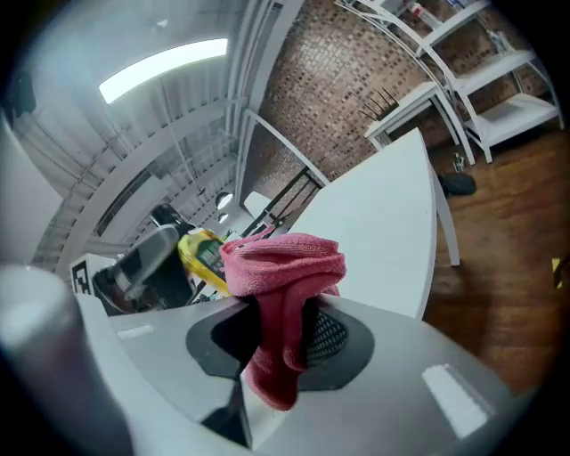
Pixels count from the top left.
(1) Compared with the spot at (395, 291), is the spot at (354, 163) farther from the camera?
Solution: Yes.
(2) Compared with the spot at (325, 256), is the spot at (212, 205) farther from the camera?
Solution: Yes.
(3) Compared with the spot at (375, 275), is the spot at (283, 256) farther from the camera?
Solution: No.
(4) Find the real distance, not the image one, between the spot at (375, 275) and the spot at (212, 205). Tell me briefly.
Solution: They're about 5100 mm apart.
(5) Could you estimate how far the spot at (341, 126) is from the camera? Tell me briefly.
Solution: I'd estimate 1540 mm.
(6) Could you tell me how far apart the spot at (325, 256) and the spot at (395, 291) really are? Tell me briefly.
Solution: Best guess: 97 mm.
(7) Find the real distance, not the image one, between the spot at (283, 256) and the spot at (341, 126). Tell me briefly.
Solution: My estimate is 2167 mm.
